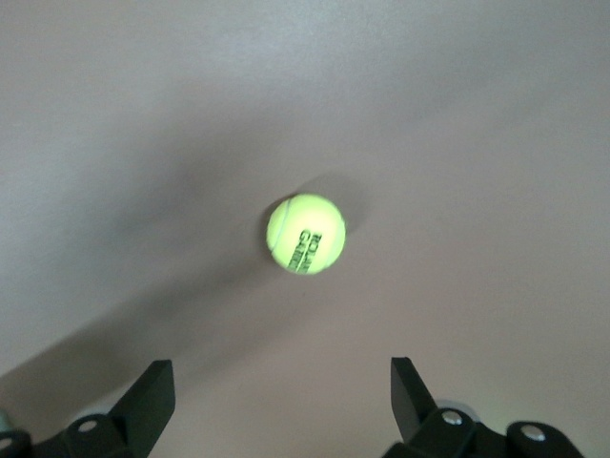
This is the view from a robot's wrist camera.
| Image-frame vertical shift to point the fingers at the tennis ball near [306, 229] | up |
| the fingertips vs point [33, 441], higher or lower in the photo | higher |
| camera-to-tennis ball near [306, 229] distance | 30 cm |
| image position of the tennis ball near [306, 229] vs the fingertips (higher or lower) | higher |
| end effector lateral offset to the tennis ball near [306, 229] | 1 cm to the right |
